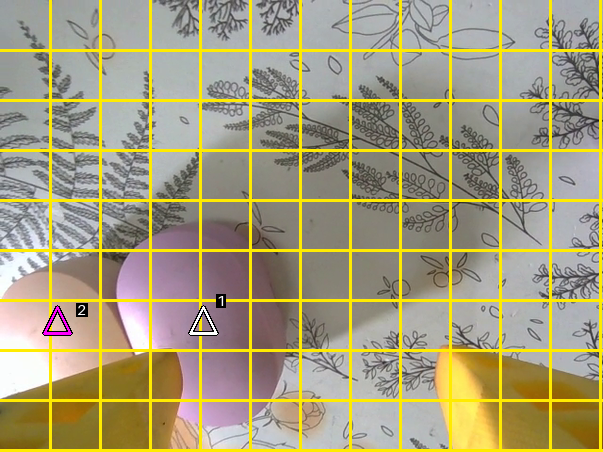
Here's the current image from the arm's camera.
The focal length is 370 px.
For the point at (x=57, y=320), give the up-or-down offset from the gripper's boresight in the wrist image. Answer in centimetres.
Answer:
0.3 cm up
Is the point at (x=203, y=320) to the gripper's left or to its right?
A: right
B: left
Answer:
B
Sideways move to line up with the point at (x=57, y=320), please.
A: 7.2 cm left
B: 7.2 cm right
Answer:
A
